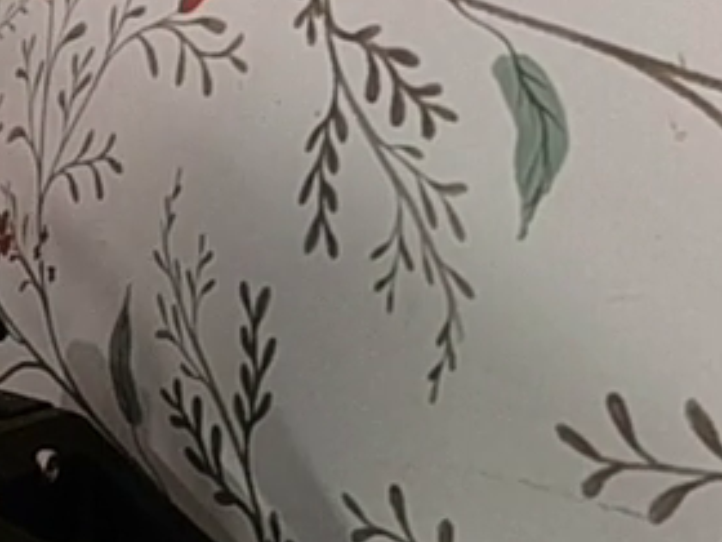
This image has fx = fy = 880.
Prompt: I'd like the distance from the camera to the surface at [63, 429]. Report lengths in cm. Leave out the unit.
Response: 15.6

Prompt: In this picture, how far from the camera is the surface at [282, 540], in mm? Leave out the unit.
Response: 147

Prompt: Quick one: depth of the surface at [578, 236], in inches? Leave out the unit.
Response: 4.5

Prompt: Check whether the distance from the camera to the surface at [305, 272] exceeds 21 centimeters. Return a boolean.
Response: False

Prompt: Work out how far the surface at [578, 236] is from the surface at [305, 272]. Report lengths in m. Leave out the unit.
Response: 0.051

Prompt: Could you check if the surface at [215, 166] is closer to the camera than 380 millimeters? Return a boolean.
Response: True

